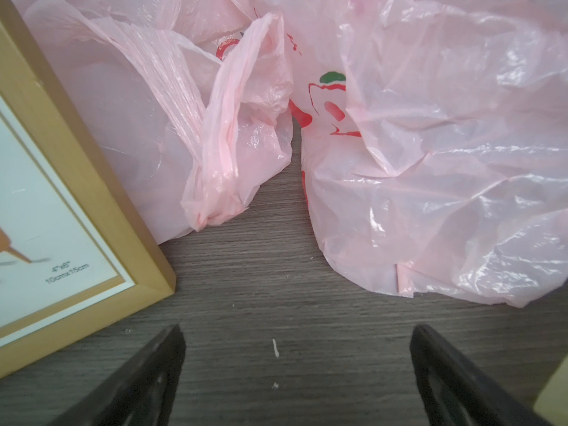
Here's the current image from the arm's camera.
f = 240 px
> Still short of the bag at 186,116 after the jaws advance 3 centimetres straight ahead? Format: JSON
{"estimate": true}
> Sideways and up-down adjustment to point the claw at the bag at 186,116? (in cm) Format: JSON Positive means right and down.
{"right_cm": -6, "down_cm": -7}
